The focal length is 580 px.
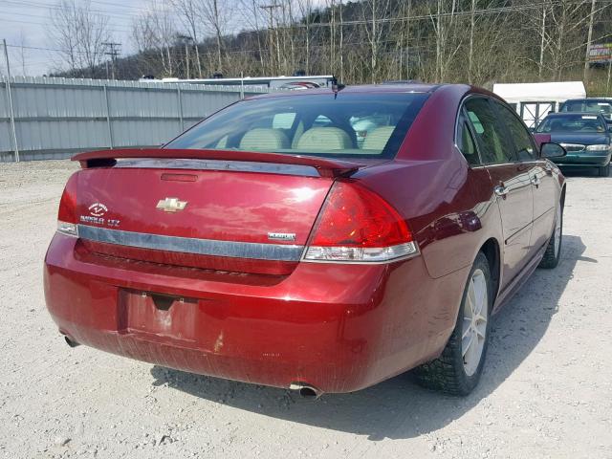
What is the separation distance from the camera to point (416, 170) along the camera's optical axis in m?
2.56

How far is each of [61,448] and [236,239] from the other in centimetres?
122

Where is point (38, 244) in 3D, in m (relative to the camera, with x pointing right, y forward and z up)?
(-2.91, 6.34, -0.16)

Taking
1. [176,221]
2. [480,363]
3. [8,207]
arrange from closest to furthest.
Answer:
[176,221], [480,363], [8,207]

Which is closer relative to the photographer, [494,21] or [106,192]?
[106,192]

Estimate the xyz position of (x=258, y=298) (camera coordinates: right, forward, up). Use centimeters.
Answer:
(-18, 221, -26)

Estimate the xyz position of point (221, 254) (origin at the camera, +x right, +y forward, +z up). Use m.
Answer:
(-0.34, 2.32, -0.10)

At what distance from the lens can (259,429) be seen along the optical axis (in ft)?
8.73

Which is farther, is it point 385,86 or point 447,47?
point 447,47

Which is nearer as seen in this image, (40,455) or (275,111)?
(40,455)

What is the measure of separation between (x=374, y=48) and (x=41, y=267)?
28.1 metres

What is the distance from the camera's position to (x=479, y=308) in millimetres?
3113

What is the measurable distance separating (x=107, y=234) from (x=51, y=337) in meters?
1.56

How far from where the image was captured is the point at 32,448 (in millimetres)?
2516

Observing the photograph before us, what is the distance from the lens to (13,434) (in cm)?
262

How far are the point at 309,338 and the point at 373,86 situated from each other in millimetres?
2034

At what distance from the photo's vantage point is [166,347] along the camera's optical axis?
7.86ft

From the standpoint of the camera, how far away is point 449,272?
2592 millimetres

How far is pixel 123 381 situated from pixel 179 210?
1253mm

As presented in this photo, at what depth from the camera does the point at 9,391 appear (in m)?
3.02

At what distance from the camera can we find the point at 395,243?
88.5 inches

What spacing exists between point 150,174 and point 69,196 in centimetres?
52

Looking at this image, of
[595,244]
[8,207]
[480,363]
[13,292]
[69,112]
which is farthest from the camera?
[69,112]
